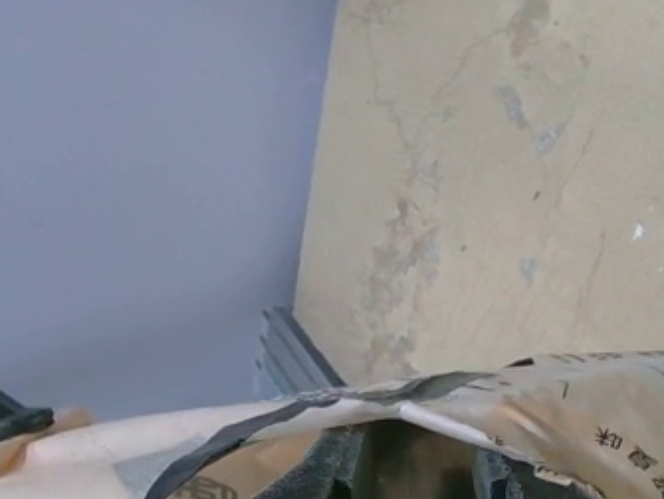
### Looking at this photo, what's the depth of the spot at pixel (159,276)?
Maybe 29.6 inches.

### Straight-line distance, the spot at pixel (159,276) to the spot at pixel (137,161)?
Around 4.3 inches, point to point.

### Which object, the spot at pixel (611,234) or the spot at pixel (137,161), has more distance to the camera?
The spot at pixel (137,161), I'd say.

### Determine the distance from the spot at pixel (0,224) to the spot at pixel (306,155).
Close to 10.6 inches.

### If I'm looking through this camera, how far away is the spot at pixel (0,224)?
Looks like 27.1 inches.

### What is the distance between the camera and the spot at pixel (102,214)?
It's 28.1 inches away.

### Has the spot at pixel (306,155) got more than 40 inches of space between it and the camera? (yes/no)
no

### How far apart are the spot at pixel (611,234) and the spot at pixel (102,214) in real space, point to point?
Estimated: 19.0 inches.

